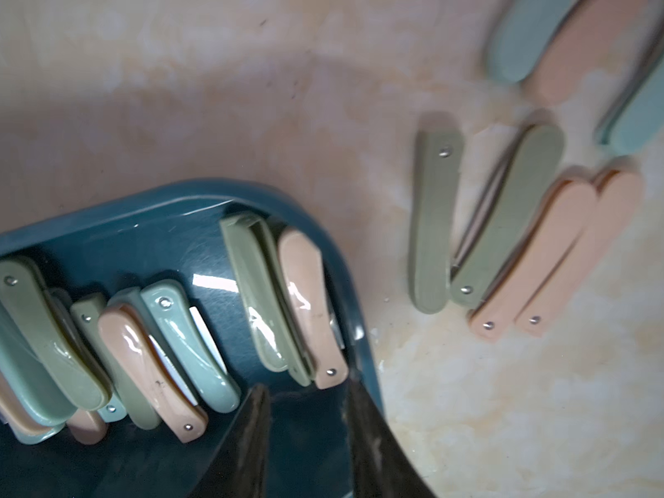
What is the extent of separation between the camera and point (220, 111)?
0.443 ft

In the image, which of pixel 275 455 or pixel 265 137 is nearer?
pixel 265 137

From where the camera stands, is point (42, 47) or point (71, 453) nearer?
point (42, 47)

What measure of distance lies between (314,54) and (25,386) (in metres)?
0.228

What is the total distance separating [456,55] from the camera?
0.450 feet

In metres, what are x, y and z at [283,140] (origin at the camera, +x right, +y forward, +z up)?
(-0.026, 0.143, 0.053)

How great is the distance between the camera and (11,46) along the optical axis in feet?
0.382

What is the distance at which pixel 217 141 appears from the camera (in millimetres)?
140

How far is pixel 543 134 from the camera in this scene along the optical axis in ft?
0.482

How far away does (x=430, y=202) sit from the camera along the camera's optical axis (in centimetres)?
15.4

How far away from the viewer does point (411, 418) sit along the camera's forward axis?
8.67 inches

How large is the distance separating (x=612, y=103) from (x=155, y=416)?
0.316m

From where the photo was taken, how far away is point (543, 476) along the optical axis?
25.7cm

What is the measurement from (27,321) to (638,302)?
36.7 centimetres

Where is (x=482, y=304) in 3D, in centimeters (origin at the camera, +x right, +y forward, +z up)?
(9.4, 18.6, -3.2)

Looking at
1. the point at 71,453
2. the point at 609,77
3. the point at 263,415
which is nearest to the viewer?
the point at 263,415

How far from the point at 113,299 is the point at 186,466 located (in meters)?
0.108
